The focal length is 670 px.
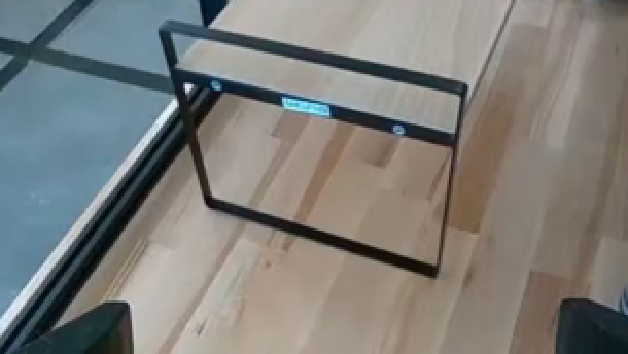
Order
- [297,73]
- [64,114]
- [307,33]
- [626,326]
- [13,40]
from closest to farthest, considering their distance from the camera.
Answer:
1. [626,326]
2. [297,73]
3. [307,33]
4. [64,114]
5. [13,40]

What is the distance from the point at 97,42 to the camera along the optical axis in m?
2.194

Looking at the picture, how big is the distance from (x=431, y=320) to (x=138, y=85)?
5.603ft

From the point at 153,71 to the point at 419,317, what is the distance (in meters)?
1.744

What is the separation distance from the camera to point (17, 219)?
1.677 meters

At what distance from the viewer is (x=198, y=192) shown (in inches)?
22.58

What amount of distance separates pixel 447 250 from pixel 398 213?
2.05 inches

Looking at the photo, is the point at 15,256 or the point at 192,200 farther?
the point at 15,256

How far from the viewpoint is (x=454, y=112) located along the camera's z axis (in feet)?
1.300

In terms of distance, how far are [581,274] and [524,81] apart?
224 millimetres

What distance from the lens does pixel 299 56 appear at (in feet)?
1.394

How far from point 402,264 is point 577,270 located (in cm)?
12.9

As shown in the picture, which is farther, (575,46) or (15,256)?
(15,256)

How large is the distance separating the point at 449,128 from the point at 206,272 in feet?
0.753

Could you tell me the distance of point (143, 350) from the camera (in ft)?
1.547

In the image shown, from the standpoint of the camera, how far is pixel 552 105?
24.57 inches

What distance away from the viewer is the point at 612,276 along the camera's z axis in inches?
19.55

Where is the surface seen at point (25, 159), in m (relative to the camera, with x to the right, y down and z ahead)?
(-0.804, -0.048, 1.827)

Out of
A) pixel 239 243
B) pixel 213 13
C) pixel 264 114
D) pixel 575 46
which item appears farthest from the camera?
pixel 213 13

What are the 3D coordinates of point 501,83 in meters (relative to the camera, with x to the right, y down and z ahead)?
(0.178, -0.089, 0.651)

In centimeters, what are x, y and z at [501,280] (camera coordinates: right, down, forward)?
(13.9, 7.8, 49.9)

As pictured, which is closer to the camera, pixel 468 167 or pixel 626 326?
pixel 626 326

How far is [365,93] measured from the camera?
42.3 cm
